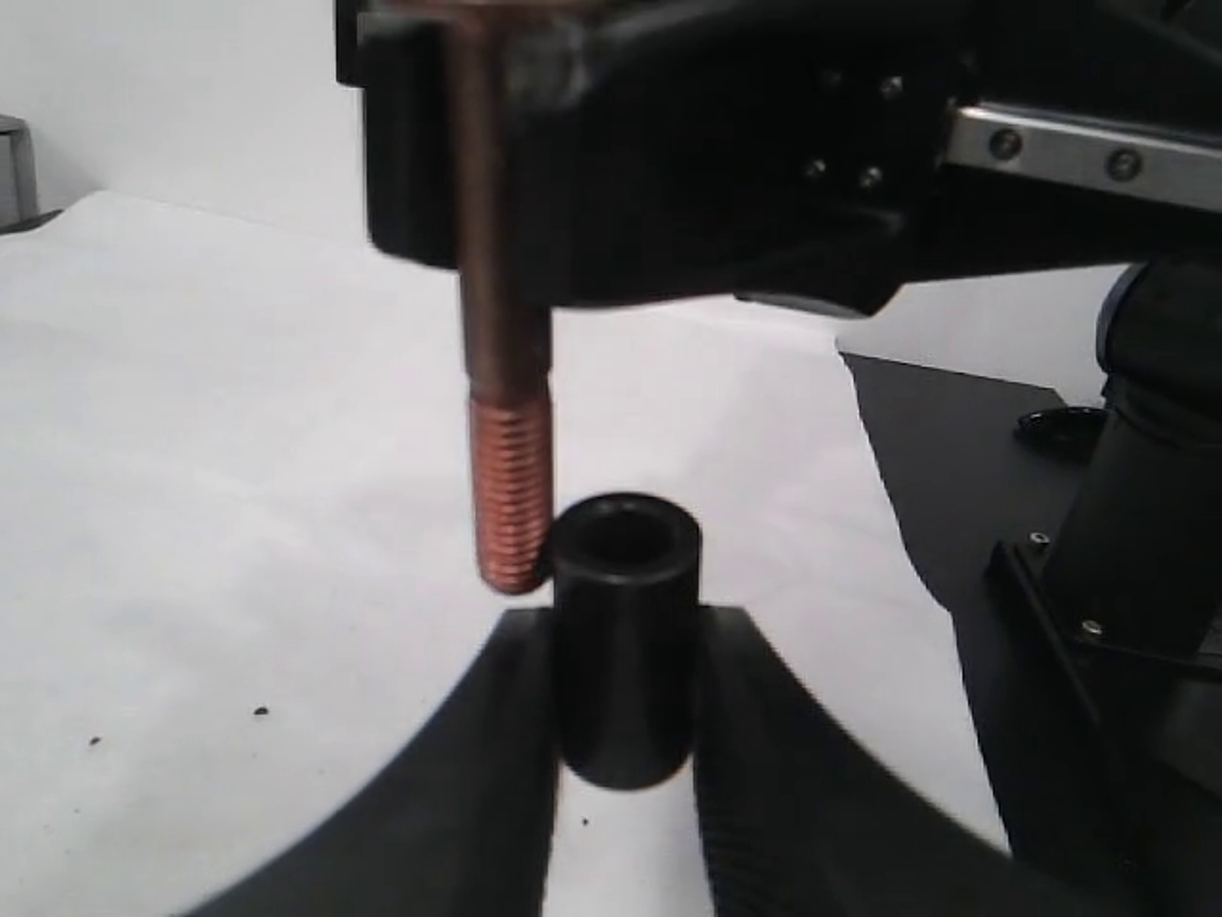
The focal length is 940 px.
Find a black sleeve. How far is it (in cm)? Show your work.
Position in the image: (625, 660)
Endpoints: (625, 493), (625, 789)
Apparent size = 789 - 493 = 296 px
Actual size ≈ 3.5 cm
Depth = focal length · actual size / apparent size = 940 · 3.5 / 296 = 11.1 cm
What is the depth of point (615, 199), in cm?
9.0
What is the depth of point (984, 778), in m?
0.31
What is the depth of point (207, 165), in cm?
69.3
